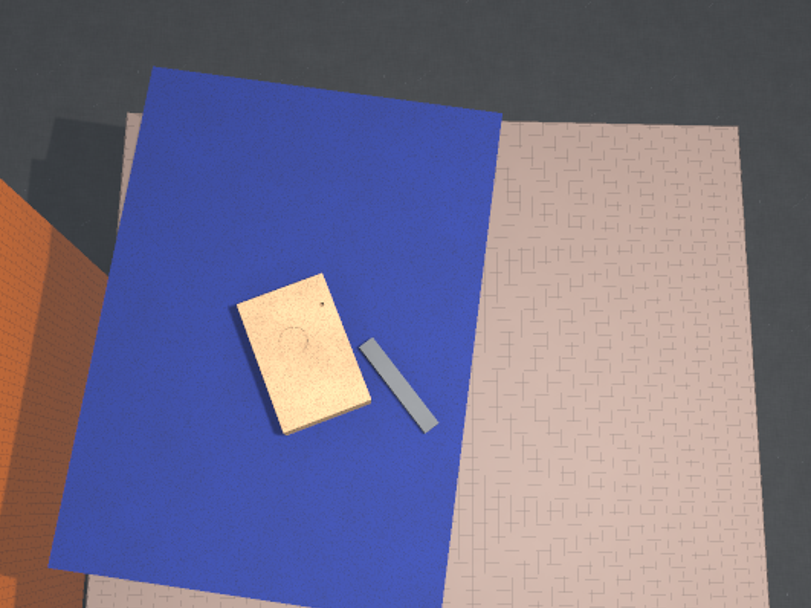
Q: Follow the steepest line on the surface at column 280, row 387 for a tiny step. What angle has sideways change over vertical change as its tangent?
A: about 90°
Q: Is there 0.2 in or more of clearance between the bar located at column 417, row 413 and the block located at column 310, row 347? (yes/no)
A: yes
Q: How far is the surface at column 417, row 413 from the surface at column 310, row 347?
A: about 5.7 in
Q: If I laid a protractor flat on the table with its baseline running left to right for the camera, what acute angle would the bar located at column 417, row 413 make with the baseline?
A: about 52°
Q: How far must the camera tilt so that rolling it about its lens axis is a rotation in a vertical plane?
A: about 75°
